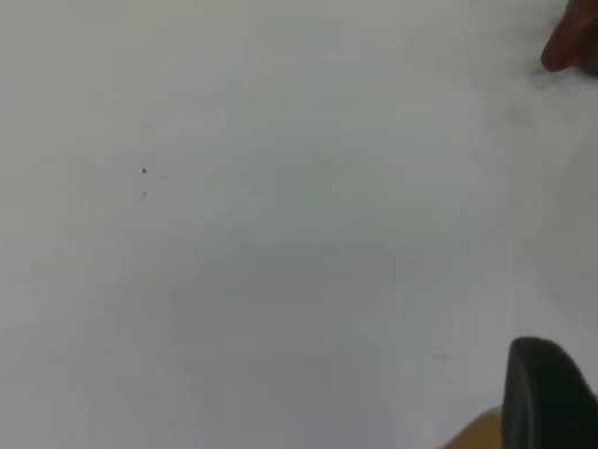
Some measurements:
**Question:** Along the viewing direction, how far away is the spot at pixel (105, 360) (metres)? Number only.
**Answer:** 0.489

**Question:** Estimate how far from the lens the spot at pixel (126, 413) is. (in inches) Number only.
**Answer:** 18.6

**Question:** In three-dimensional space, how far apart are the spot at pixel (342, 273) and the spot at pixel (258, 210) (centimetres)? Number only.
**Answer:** 8.3

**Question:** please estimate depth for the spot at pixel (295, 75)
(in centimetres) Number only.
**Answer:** 58.8

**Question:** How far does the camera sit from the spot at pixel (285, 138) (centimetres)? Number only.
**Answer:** 56.1

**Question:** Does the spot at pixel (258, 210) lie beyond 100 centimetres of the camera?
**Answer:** no

